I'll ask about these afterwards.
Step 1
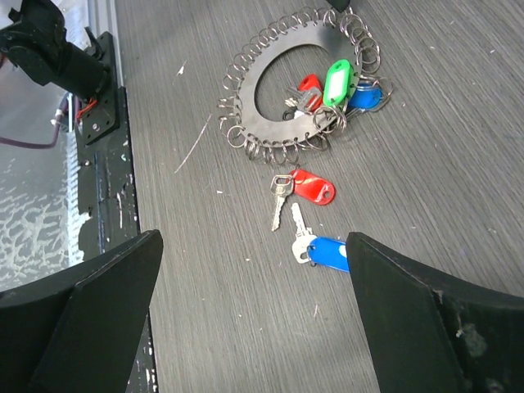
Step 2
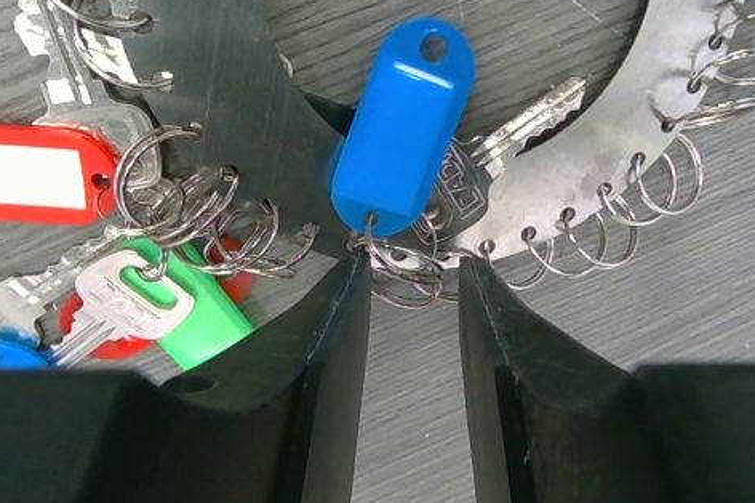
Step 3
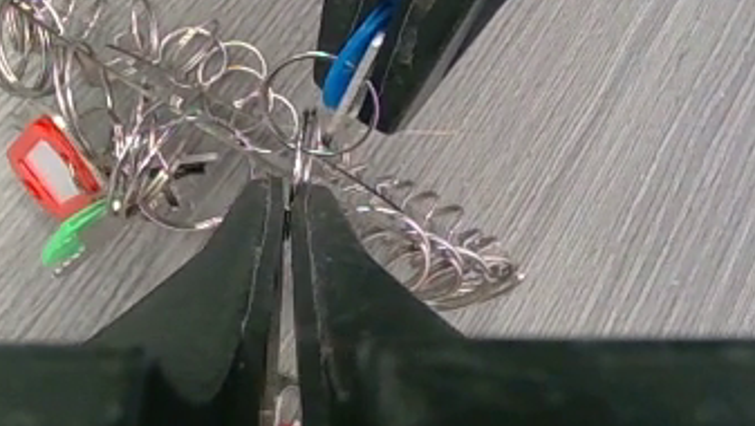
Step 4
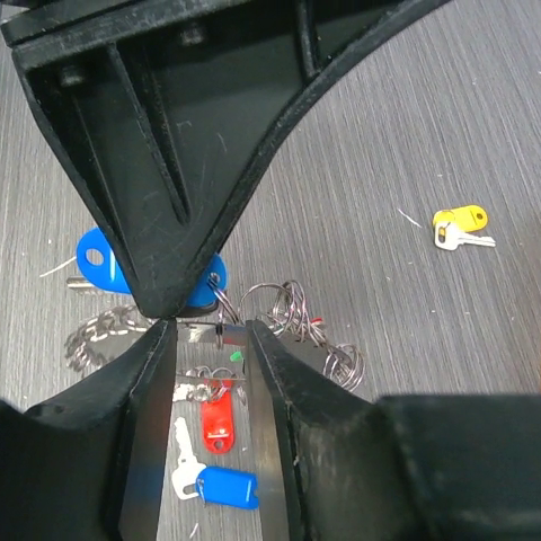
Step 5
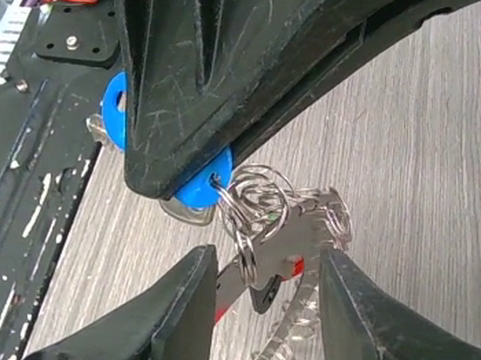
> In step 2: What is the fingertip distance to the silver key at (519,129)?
4.1 centimeters.
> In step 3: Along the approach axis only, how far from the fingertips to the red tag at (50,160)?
7.1 centimeters.
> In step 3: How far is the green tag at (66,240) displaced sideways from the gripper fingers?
Left 6.8 centimeters.
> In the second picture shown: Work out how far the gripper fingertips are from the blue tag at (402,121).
3.7 centimeters.
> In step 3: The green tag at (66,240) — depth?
26.3 centimeters.
